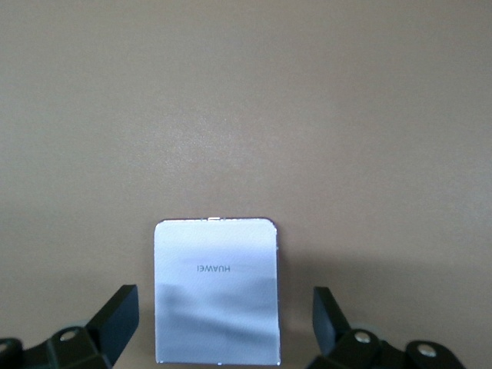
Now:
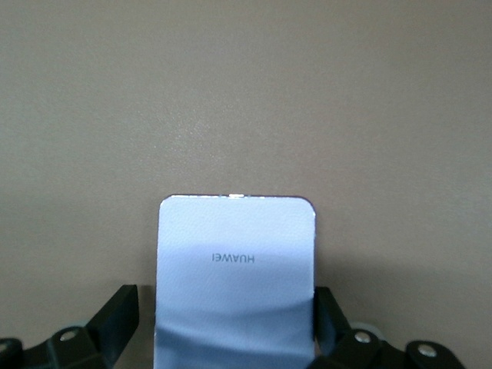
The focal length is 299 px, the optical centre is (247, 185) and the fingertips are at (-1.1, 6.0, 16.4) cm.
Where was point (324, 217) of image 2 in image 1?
[288, 231]
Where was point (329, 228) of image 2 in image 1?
[293, 240]
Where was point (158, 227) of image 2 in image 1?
[154, 246]
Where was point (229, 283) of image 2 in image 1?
[211, 288]
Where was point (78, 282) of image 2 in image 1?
[82, 280]
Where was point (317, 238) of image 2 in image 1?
[281, 249]
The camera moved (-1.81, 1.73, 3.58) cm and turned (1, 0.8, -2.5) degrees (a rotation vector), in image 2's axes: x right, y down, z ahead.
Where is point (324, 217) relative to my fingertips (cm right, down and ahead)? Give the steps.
In image 1: (288, 231)
Lens distortion: small
Corrected for the turn = (288, 231) rotated by (-1, -0.8, 2.5) degrees = (282, 238)
Disparity in x = 282 - 324 = -42 px
Pixels from centre = 282 - 247 = 35 px
Depth = (focal length * move right - pixels from centre * move ahead) / disparity = (299 * (-1.81) - 35 * 3.58) / (-42) = (-541.19 - 125.3) / (-42) = -666.49 / (-42) = 15.9 cm
Right of the camera = (x - centre x) * depth / focal length = (324 - 247) * 15.9 / 299 = 4.1 cm
Down from the camera = (y - centre y) * depth / focal length = (217 - 185) * 15.9 / 299 = 1.7 cm
From the fingertips = (right, down, depth) - fingertips = (4.1, 1.7, 15.9) - (-1.1, 6.0, 16.4) = (5.2, -4.3, -0.5) cm
Between the fingers? no
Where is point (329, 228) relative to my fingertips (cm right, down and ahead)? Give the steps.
In image 1: (293, 240)
Lens distortion: small
Corrected for the turn = (293, 240) rotated by (-1, -0.8, 2.5) degrees = (286, 247)
Disparity in x = 286 - 329 = -43 px
Pixels from centre = 286 - 247 = 39 px
Depth = (focal length * move right - pixels from centre * move ahead) / disparity = (299 * (-1.81) - 39 * 3.58) / (-43) = (-541.19 - 139.62) / (-43) = -680.81 / (-43) = 15.8 cm
Right of the camera = (x - centre x) * depth / focal length = (329 - 247) * 15.8 / 299 = 4.3 cm
Down from the camera = (y - centre y) * depth / focal length = (228 - 185) * 15.8 / 299 = 2.3 cm
From the fingertips = (right, down, depth) - fingertips = (4.3, 2.3, 15.8) - (-1.1, 6.0, 16.4) = (5.4, -3.7, -0.6) cm
Between the fingers? no
